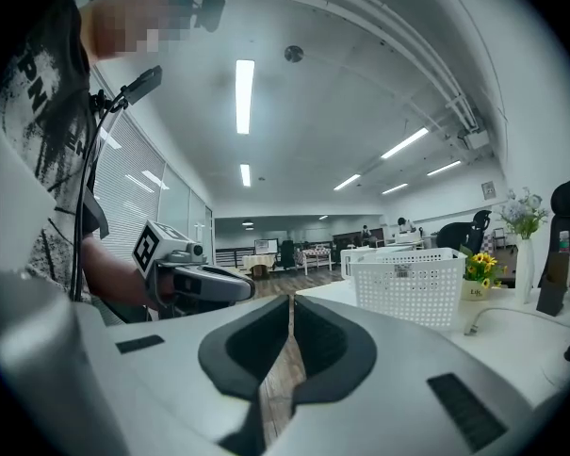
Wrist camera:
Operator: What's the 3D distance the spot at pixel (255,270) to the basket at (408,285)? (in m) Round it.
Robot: Approximately 4.73 meters.
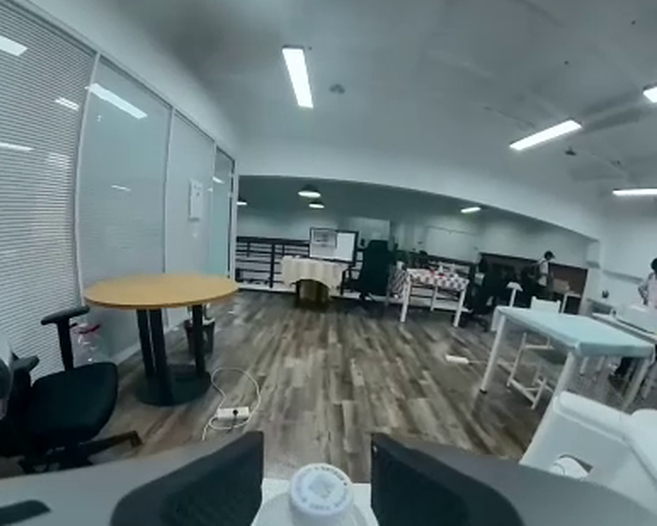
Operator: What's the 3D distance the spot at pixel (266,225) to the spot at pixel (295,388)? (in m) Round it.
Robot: Approximately 4.23 meters.
